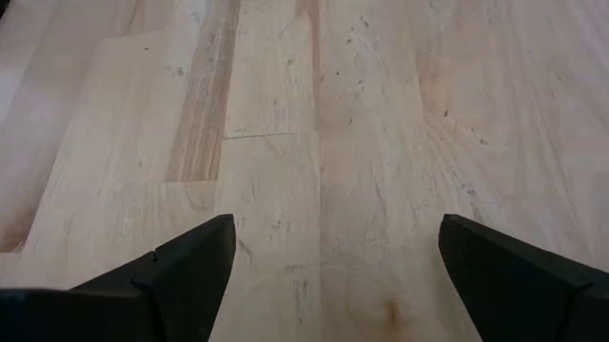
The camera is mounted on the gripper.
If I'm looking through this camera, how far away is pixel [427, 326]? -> 10.3 centimeters
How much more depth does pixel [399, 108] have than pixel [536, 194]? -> 2.4 centimeters
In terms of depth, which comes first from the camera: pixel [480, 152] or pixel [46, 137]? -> pixel [480, 152]
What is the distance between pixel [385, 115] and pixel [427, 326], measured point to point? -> 8.5 centimeters
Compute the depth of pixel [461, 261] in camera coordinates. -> 9.1 centimeters
